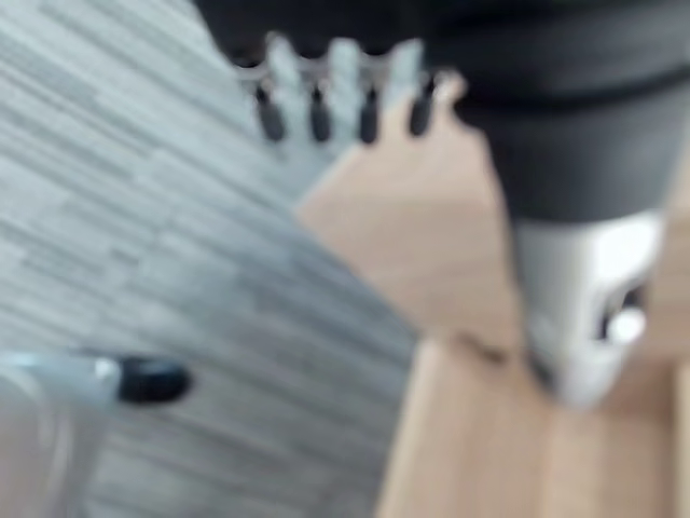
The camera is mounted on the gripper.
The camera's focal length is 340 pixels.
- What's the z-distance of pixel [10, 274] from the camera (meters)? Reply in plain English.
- 0.463 m from the camera.
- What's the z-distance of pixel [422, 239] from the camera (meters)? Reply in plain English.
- 0.429 m from the camera.
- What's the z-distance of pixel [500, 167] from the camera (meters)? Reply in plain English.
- 0.075 m from the camera.
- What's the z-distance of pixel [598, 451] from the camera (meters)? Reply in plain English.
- 0.543 m from the camera.
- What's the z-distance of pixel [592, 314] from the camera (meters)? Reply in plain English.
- 0.094 m from the camera.
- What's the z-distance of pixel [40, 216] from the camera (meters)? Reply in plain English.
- 0.493 m from the camera.
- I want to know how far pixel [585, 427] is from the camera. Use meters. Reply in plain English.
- 0.566 m.
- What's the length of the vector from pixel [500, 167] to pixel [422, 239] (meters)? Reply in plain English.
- That's roughly 0.359 m.
